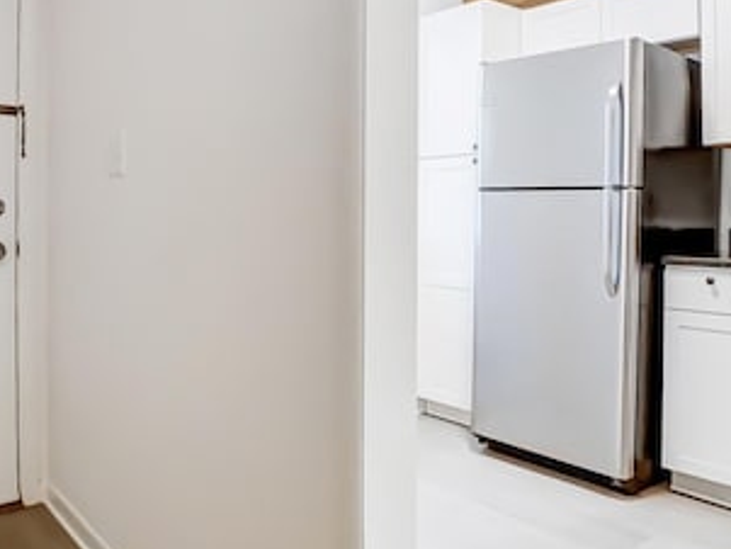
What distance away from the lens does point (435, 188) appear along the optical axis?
378 centimetres

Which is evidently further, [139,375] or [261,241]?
[139,375]

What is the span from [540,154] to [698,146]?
2.37 ft

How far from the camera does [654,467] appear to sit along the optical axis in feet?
9.75

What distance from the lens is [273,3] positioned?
1.33 m

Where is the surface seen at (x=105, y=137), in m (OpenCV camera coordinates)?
(-0.80, -0.43, 2.10)

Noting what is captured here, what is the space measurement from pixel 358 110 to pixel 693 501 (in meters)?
2.42

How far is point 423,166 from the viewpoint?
3.82 meters

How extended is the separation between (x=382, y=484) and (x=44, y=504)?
1.99 metres

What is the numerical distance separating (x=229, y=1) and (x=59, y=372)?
1.68 metres

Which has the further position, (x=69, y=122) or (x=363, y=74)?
(x=69, y=122)

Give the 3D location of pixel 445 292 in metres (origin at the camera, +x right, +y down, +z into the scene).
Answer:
(0.43, 0.09, 3.77)

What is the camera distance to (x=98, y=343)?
2.23 metres

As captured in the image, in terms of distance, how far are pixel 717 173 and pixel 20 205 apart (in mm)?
3008

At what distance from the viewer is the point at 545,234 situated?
3015mm

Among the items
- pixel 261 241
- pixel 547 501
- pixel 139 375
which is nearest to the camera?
pixel 261 241

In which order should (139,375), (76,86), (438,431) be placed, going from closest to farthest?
(139,375), (76,86), (438,431)

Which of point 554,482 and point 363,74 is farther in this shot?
point 554,482

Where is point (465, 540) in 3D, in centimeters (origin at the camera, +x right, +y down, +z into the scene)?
(34, 90, 246)

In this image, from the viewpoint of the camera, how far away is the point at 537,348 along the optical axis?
3.06 metres

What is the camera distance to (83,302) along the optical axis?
2.34 meters

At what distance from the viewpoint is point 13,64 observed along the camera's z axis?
2.53 m

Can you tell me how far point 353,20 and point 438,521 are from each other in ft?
6.54
